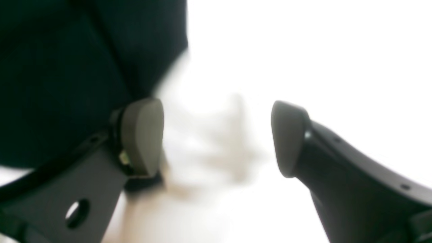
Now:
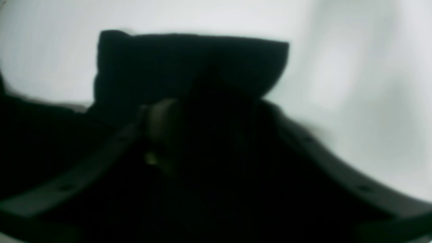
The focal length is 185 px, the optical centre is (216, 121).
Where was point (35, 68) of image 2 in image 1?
out of view
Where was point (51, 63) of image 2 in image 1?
out of view
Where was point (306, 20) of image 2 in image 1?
out of view
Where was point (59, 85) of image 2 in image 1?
out of view
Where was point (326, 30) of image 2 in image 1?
out of view
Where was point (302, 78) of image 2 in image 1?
out of view
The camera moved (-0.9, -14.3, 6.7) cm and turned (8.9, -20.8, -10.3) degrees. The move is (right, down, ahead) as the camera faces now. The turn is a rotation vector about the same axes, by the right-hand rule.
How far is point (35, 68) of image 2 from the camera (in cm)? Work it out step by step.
Match in image 1: out of view, so can't triangulate
Depth by eye ≈ 22.6 cm
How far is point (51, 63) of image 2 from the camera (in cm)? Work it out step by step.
Match in image 1: out of view, so can't triangulate
Depth by eye ≈ 21.4 cm
